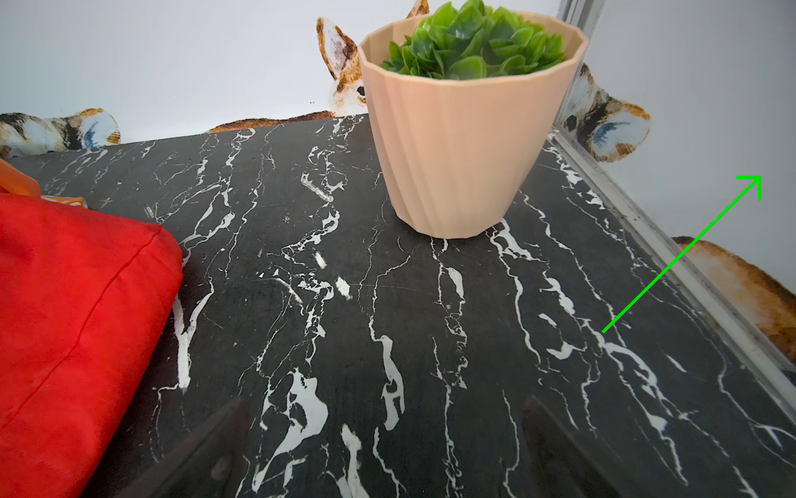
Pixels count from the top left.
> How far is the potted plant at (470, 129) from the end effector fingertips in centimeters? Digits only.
13.4
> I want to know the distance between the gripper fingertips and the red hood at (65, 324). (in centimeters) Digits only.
18.9
